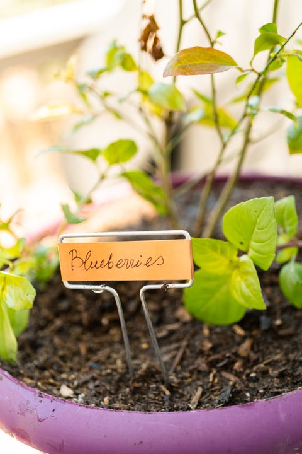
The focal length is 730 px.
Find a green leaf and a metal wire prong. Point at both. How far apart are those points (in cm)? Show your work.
Green leaf: at (222, 283), depth ≈ 54.7 cm
Metal wire prong: at (152, 331), depth ≈ 52.4 cm
Offset in the image plane ≈ 6.2 cm
Depth offset = 54.7 - 52.4 = 2.3 cm
Distance = √(offset in the image plane² + depth offset²) = √(6.2² + 2.3²) = 6.6 cm
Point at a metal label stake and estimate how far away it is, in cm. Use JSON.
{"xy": [128, 268], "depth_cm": 49.3}
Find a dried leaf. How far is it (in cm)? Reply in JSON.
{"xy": [151, 39], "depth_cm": 53.7}
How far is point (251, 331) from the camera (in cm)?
60.7
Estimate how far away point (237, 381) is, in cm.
54.7
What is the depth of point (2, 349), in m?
0.517
